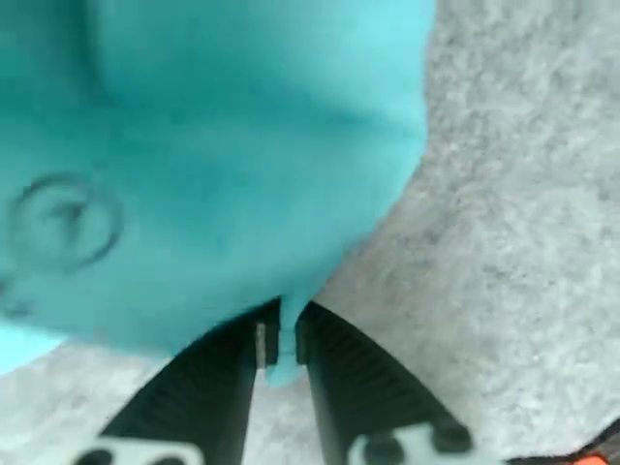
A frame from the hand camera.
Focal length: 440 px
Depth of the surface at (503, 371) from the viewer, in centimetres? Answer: 16.6cm
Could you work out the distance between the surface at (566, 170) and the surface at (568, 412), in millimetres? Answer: 124mm
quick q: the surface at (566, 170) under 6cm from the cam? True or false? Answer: false
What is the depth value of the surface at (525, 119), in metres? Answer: 0.098m
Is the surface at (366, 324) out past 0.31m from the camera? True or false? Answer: false
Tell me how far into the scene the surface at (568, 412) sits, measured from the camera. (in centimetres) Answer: 18.1cm
